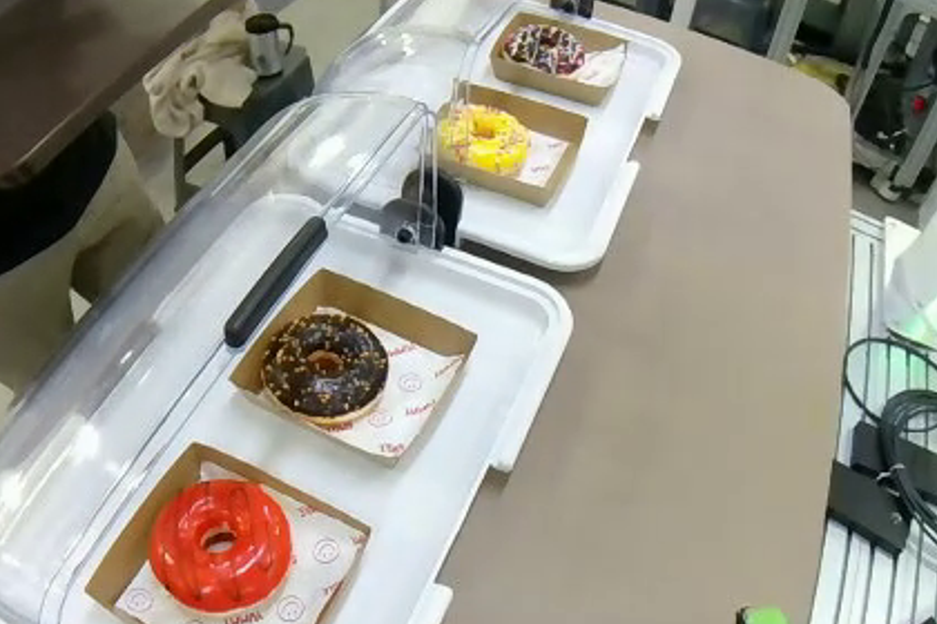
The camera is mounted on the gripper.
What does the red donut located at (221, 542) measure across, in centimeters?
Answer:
9.2 centimeters
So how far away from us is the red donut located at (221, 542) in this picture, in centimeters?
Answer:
52.5 centimeters
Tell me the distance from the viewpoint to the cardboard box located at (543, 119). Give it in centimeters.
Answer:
80.1 centimeters
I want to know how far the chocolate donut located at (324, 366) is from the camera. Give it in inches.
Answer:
23.1 inches
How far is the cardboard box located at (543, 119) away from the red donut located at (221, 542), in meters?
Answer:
0.543 meters
